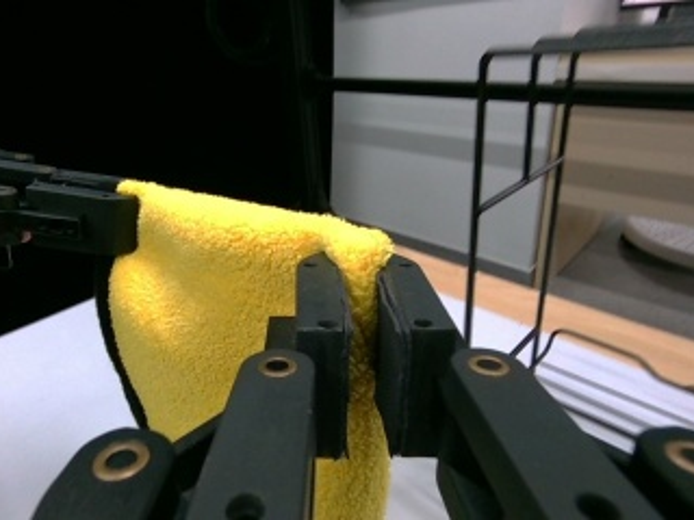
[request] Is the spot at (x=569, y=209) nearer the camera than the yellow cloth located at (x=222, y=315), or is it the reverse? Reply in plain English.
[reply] Weighing the spot at (x=569, y=209) against the yellow cloth located at (x=222, y=315) for camera distance, the nearer is the yellow cloth located at (x=222, y=315).
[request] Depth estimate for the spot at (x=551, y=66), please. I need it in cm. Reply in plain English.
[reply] The camera is separated from the spot at (x=551, y=66) by 130.8cm.
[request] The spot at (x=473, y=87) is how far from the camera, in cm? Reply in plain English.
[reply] The spot at (x=473, y=87) lies at roughly 117.2cm from the camera.
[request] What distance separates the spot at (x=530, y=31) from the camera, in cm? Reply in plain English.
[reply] The spot at (x=530, y=31) sits 129.8cm from the camera.
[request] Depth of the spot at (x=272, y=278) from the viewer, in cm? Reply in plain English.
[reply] The depth of the spot at (x=272, y=278) is 12.6cm.
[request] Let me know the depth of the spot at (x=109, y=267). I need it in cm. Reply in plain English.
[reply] The z-distance from the camera to the spot at (x=109, y=267) is 18.8cm.
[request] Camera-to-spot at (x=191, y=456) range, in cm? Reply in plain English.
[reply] Along the camera's viewing axis, the spot at (x=191, y=456) is 6.1cm out.
